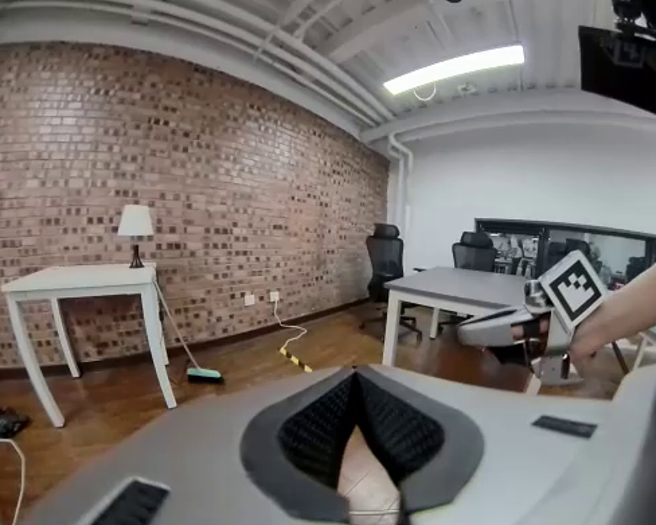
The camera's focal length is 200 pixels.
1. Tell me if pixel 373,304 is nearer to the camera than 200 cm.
no
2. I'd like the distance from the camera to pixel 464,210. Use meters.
about 2.26 m
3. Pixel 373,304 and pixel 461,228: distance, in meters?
about 1.65 m
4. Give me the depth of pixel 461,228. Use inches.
about 91 in
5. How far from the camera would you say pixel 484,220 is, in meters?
about 2.10 m
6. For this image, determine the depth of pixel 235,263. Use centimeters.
about 164 cm
